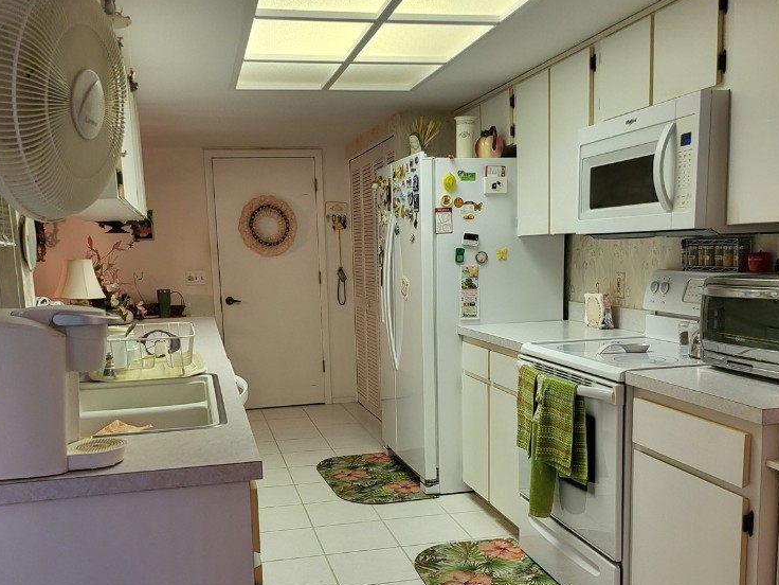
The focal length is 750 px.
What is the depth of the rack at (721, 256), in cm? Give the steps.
Edges: (681, 250), (752, 250)
Actual size: about 25.7 cm
Size in pixels = 752 - 681 = 71 px
Distance = focal length * actual size / size in pixels = 750 * 25.7 / 71 = 271.5 cm
